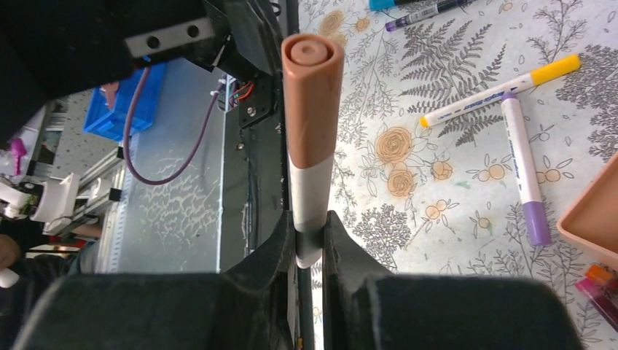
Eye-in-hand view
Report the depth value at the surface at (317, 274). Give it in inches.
It's roughly 13.2 inches from the lens.
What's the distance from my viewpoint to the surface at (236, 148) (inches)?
It's roughly 18.9 inches from the lens.
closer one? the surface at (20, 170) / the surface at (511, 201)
The surface at (511, 201), I think.
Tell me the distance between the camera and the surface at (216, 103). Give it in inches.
Around 22.0 inches.
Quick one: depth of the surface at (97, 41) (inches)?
Depth: 5.6 inches.
